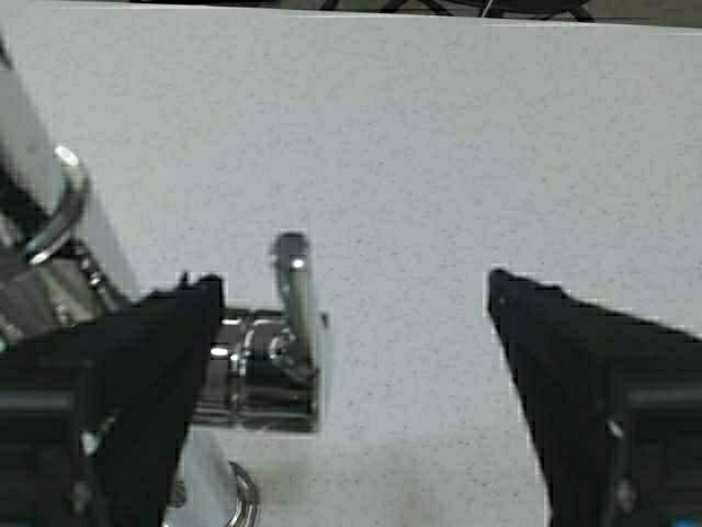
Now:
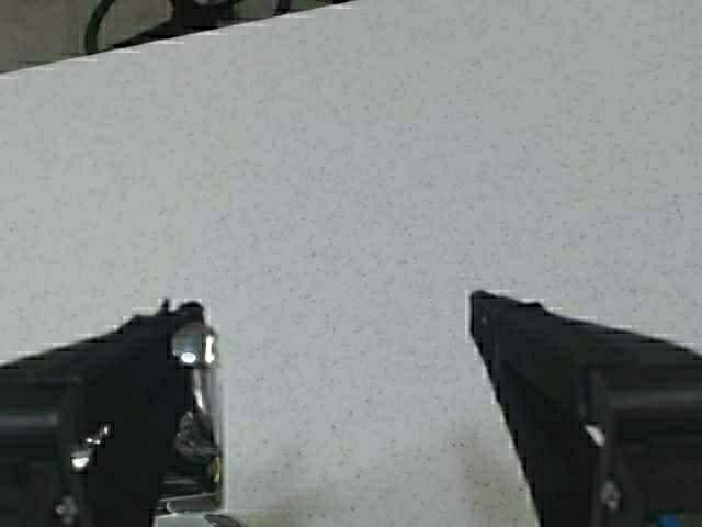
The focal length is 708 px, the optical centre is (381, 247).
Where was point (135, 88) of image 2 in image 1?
[213, 46]
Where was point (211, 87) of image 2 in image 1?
[288, 63]
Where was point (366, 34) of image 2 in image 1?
[445, 50]
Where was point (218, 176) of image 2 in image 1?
[283, 148]
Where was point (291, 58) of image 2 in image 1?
[369, 55]
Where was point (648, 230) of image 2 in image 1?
out of view
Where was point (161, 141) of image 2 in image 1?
[232, 102]
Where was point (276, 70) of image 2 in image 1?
[354, 63]
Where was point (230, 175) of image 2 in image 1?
[295, 150]
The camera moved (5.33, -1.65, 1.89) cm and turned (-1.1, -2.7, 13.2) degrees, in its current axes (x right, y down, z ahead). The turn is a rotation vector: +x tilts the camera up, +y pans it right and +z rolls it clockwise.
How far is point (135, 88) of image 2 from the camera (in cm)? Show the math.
In image 1: (213, 46)
Lens distortion: small
With the camera's turn undone = (213, 46) rotated by (1.1, 2.7, -13.2) degrees = (204, 73)
Shift in x = 204 - 135 = 69 px
Pixels from centre = 204 - 381 = -177 px
Depth = (focal length · move right - pixels from centre · move ahead) / shift = (708 · 5.33 - (-177) · 1.89) / 69 = (3773.64 - (-334.53)) / 69 = 4108.17 / 69 = 59.5 cm
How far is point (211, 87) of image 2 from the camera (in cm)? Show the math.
In image 1: (288, 63)
Lens distortion: small
With the camera's turn undone = (288, 63) rotated by (1.1, 2.7, -13.2) degrees = (280, 72)
Shift in x = 280 - 211 = 69 px
Pixels from centre = 280 - 381 = -101 px
Depth = (focal length · move right - pixels from centre · move ahead) / shift = (708 · 5.33 - (-101) · 1.89) / 69 = (3773.64 - (-190.89)) / 69 = 3964.53 / 69 = 57.5 cm
